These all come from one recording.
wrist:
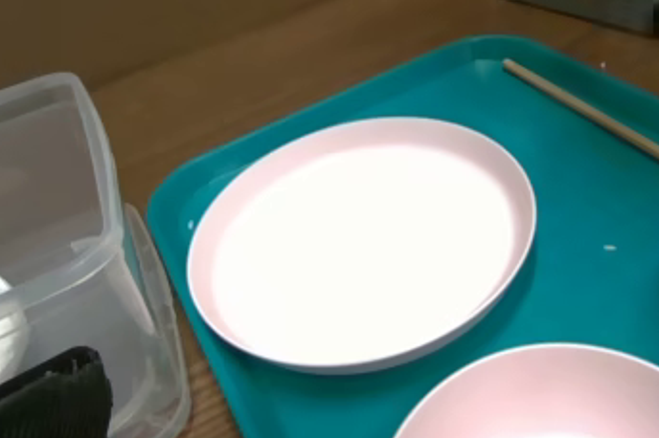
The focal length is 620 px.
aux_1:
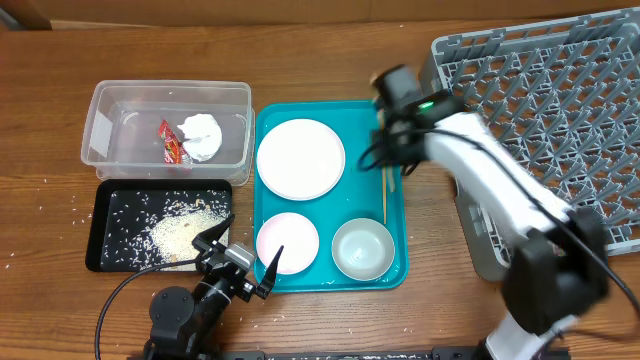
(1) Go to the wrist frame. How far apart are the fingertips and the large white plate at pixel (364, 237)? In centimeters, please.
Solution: 25.2
